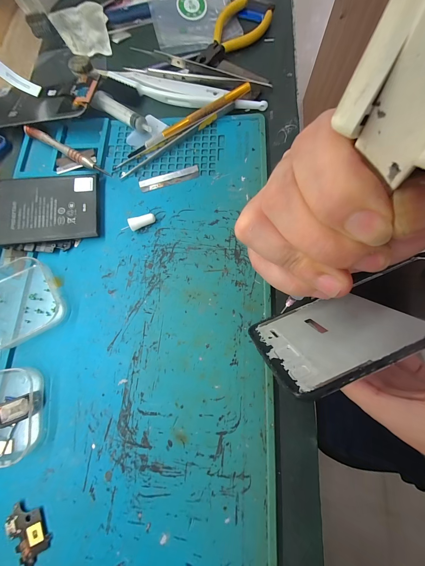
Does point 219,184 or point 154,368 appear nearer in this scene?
point 154,368

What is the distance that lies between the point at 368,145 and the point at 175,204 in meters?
0.163

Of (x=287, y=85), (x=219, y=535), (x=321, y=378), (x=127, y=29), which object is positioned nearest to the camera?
(x=321, y=378)

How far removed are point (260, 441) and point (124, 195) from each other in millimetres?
233

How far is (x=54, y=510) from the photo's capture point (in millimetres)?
152

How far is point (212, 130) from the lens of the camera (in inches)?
8.70

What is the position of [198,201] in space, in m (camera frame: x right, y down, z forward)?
(-0.013, -0.075, 0.204)

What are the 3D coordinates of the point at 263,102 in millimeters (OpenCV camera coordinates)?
(50, -177, 216)

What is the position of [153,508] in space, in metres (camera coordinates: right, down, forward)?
(-0.040, 0.152, 0.149)

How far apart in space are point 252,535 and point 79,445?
5.18 inches

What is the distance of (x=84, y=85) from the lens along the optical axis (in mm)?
223

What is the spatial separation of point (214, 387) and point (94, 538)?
0.399 feet

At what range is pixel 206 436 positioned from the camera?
0.158m

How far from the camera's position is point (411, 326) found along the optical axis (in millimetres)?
117

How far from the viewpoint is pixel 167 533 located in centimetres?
14.6

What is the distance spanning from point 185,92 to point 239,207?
0.480 ft

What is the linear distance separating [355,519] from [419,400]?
106.8 cm

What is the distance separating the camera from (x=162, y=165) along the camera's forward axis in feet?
0.709

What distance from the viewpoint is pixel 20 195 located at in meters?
0.198

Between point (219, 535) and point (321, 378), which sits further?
point (219, 535)

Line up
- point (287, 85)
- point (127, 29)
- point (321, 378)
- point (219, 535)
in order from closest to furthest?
point (321, 378)
point (219, 535)
point (287, 85)
point (127, 29)

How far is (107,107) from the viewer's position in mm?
226

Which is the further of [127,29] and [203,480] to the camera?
[127,29]
